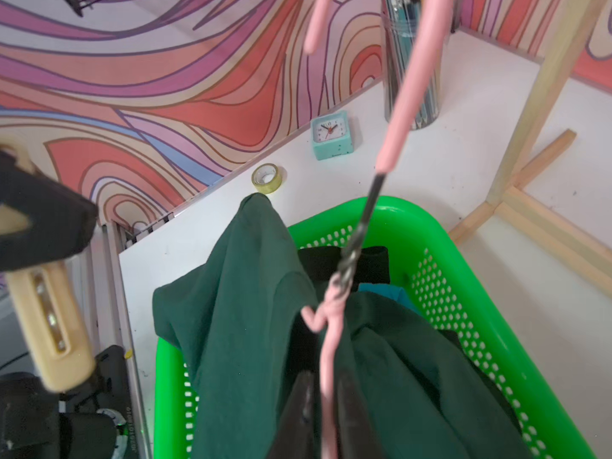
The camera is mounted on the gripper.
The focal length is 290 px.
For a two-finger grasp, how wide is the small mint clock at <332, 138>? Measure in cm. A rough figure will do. approx. 6 cm
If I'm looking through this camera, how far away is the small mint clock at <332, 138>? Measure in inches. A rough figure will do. approx. 17 in
